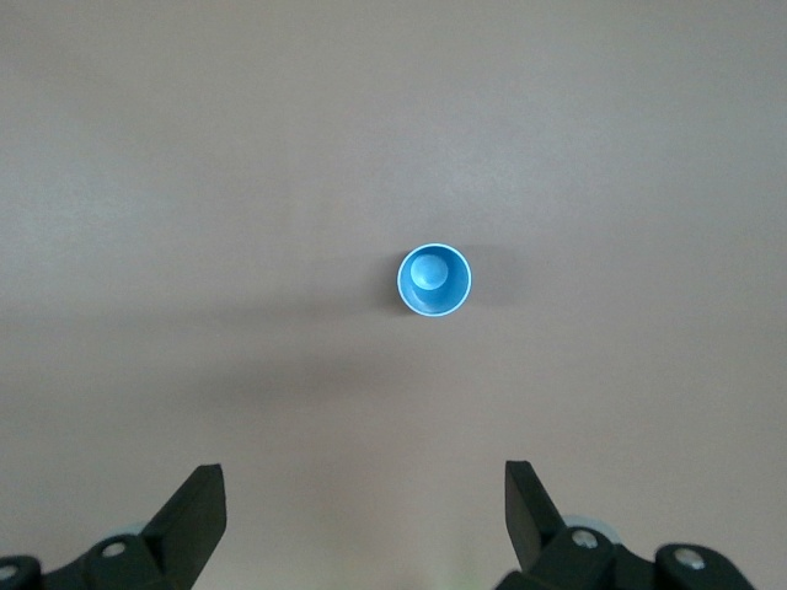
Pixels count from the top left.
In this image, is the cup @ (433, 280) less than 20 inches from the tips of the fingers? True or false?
True.
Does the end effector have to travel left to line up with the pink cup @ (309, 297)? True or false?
Not found.
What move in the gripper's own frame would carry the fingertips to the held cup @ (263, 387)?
Held cup not found.
